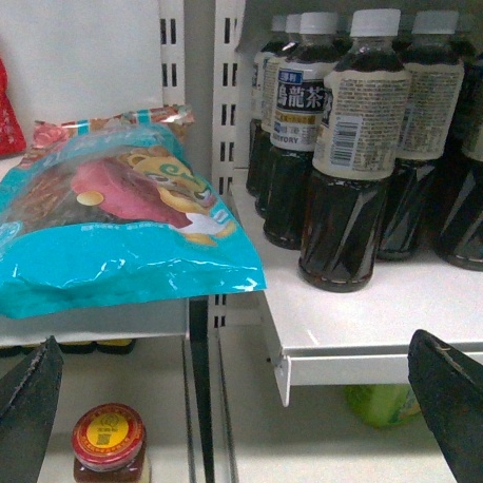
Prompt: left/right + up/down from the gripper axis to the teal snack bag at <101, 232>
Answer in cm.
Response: It's 6.4 centimetres to the left and 4.6 centimetres down.

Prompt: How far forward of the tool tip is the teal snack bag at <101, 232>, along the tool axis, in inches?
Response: Looks like 6.4 inches.

